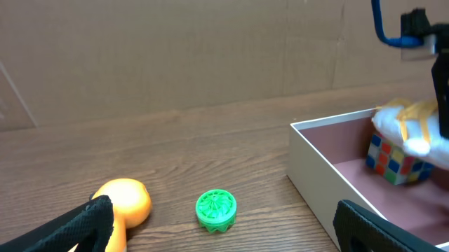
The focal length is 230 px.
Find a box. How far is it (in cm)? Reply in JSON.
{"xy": [330, 174], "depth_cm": 23.1}
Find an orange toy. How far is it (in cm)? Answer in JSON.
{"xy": [125, 190], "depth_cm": 27.2}
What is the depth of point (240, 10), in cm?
50.6
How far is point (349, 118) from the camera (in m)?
0.327
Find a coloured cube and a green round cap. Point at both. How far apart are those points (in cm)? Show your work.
Coloured cube: at (401, 167), depth: about 30.2 cm
Green round cap: at (215, 203), depth: about 28.5 cm
Offset across the image: about 25.1 cm
Depth offset = 30.2 - 28.5 = 1.7 cm
Total distance = sqrt(offset across the image^2 + depth offset^2) = sqrt(25.1^2 + 1.7^2) = 25.2 cm
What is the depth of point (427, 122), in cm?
24.3
